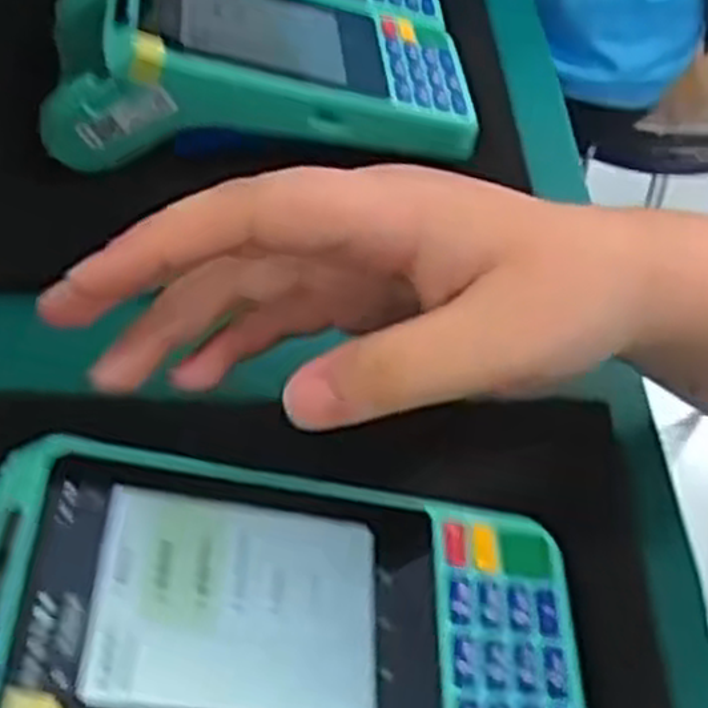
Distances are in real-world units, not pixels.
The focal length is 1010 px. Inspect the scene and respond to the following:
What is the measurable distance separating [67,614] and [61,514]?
25mm

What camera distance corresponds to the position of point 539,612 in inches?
10.61

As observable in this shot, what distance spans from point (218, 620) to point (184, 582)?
1.2cm

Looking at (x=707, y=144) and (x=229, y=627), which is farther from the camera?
(x=707, y=144)

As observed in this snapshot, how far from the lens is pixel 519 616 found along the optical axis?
0.875 ft

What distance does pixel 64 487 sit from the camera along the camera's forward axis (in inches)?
9.79

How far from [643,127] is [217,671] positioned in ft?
2.722

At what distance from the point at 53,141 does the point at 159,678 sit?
236mm

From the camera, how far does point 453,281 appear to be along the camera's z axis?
0.241 metres

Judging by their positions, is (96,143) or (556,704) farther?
(96,143)

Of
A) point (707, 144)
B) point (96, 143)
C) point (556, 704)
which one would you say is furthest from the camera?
point (707, 144)

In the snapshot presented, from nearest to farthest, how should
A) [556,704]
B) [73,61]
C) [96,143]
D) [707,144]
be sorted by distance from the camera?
[556,704] < [96,143] < [73,61] < [707,144]

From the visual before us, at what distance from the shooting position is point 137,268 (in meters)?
0.231

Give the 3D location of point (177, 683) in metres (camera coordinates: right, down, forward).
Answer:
(-0.039, 0.073, 0.229)

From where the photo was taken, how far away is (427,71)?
42.5cm

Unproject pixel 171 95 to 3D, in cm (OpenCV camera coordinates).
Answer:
(-6.9, -9.7, 38.0)

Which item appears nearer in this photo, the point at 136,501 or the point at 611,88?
the point at 136,501

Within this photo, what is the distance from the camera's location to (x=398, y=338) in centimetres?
24.0

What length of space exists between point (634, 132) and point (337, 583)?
788 mm

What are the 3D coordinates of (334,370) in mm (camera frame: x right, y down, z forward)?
(-5, 4, 242)

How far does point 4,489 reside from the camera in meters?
0.248

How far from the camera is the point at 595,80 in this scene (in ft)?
2.767

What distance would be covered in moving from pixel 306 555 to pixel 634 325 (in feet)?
0.345
